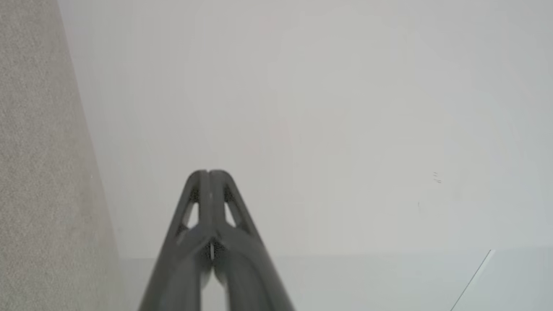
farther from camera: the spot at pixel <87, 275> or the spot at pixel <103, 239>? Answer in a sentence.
When the spot at pixel <87, 275> and the spot at pixel <103, 239> are compared by camera distance, the farther is the spot at pixel <103, 239>.
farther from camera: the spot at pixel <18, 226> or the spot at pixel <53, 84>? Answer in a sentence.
When the spot at pixel <18, 226> and the spot at pixel <53, 84> are compared by camera distance, the farther is the spot at pixel <53, 84>.
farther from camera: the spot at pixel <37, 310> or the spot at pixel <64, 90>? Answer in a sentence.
When the spot at pixel <37, 310> and the spot at pixel <64, 90> are compared by camera distance, the farther is the spot at pixel <64, 90>.
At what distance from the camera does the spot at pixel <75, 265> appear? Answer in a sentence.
The depth of the spot at pixel <75, 265> is 342 millimetres.
